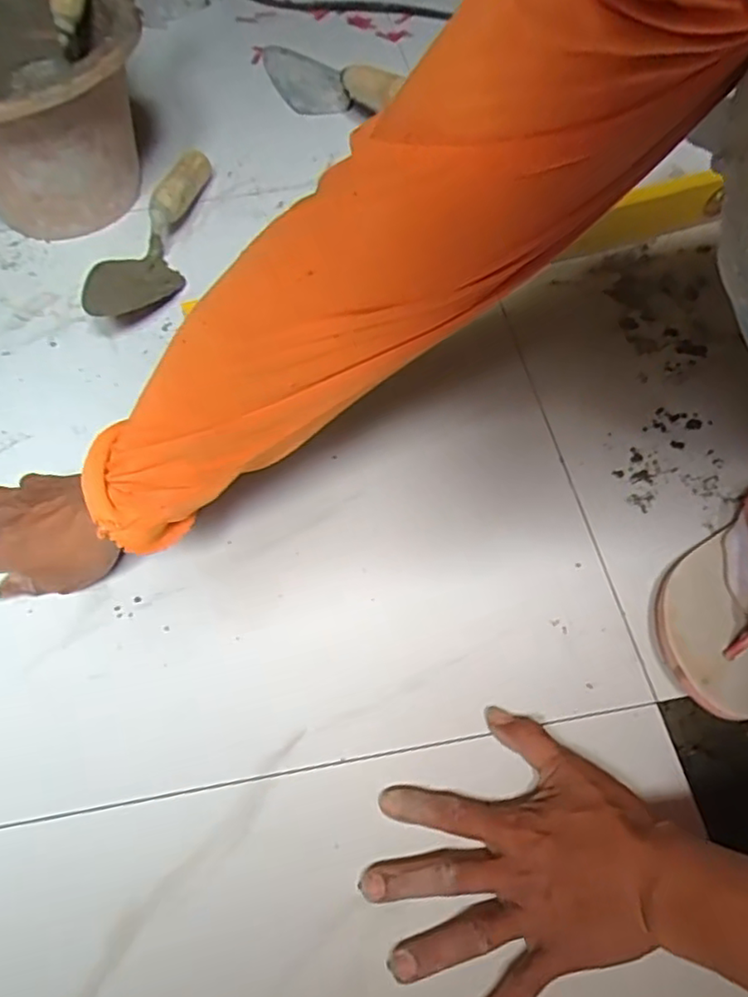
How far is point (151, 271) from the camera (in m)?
0.592
